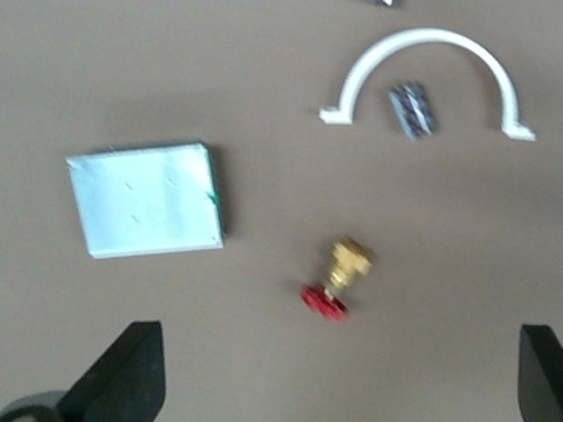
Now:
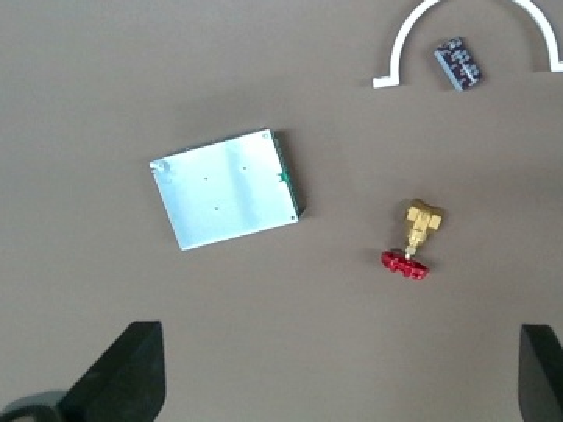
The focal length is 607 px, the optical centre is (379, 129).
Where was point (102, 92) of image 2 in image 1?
[25, 73]
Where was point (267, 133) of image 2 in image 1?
[201, 148]
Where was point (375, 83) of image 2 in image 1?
[323, 114]
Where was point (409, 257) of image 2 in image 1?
[328, 294]
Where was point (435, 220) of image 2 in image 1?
[362, 262]
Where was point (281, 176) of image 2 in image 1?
[210, 196]
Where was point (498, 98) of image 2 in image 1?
[447, 151]
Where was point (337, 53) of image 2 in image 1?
[289, 77]
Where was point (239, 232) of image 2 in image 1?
[155, 246]
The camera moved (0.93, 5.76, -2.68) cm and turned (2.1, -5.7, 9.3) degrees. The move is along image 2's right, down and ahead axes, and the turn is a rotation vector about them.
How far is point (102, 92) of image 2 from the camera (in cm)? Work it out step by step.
Same point in image 1: (25, 73)
Lens distortion: small
Corrected for the turn = (25, 73) rotated by (-2.1, 5.7, -9.3) degrees = (99, 148)
Parallax in y = 148 - 92 = 56 px
Pixels from centre = 148 - 129 = 19 px
Depth = (focal length · move down - pixels from centre · move ahead) / parallax = (607 · 5.76 - 19 · (-2.68)) / 56 = (3496.32 - (-50.92)) / 56 = 3547.24 / 56 = 63.3 cm
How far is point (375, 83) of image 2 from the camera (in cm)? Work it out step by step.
Same point in image 1: (323, 114)
Lens distortion: small
Corrected for the turn = (323, 114) rotated by (-2.1, 5.7, -9.3) degrees = (383, 141)
Parallax in y = 141 - 83 = 58 px
Pixels from centre = 141 - 129 = 12 px
Depth = (focal length · move down - pixels from centre · move ahead) / parallax = (607 · 5.76 - 12 · (-2.68)) / 58 = (3496.32 - (-32.16)) / 58 = 3528.48 / 58 = 60.8 cm
